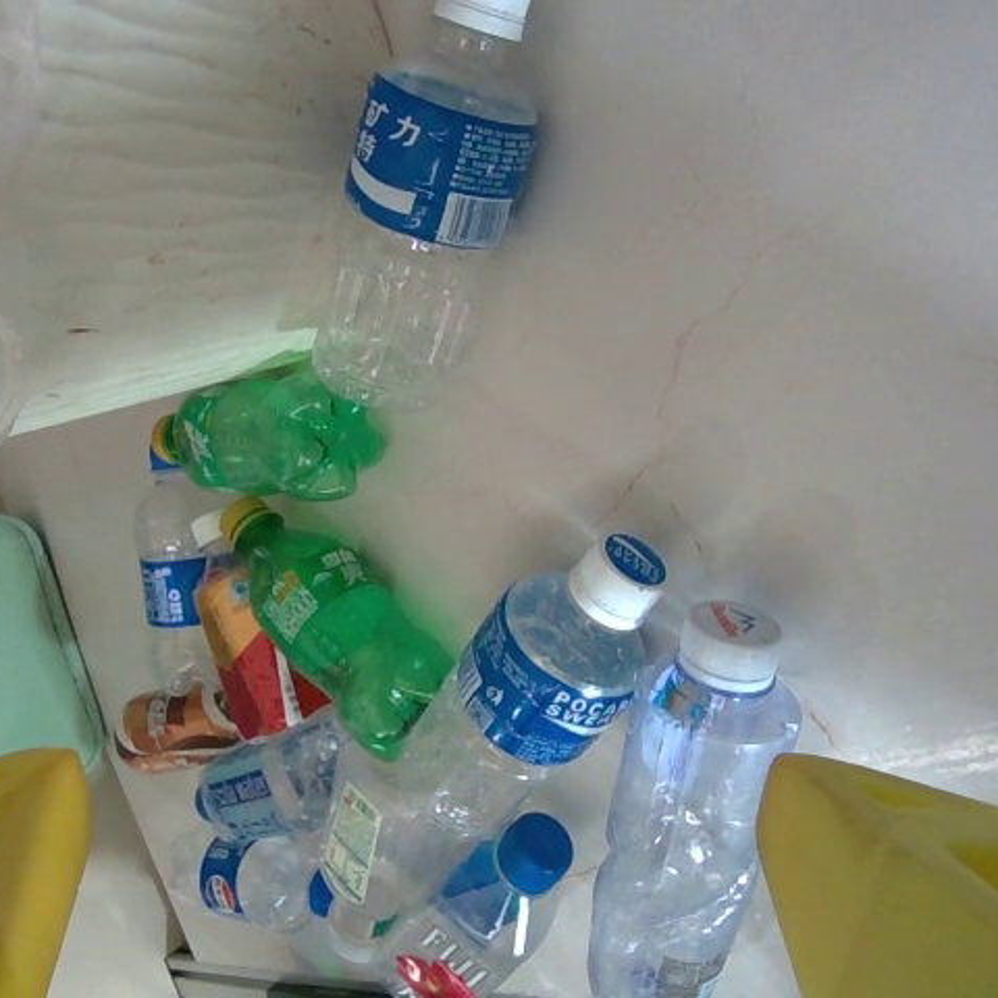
(1) Estimate how far the blue-label bottle seen at (554, 676) sits to the left or right of the gripper tips. Use centimetres. Reply in plain English.
Solution: Compared with the fingertips, the blue-label bottle seen at (554, 676) sits off to the side by 4.7 centimeters right.
(2) How much farther forward along the gripper's pointing direction is the blue-label bottle seen at (554, 676) than the fingertips (centimetres)? Reply in plain English.
Solution: The approach depth from the fingertips to the blue-label bottle seen at (554, 676) is about 16.6 centimeters.
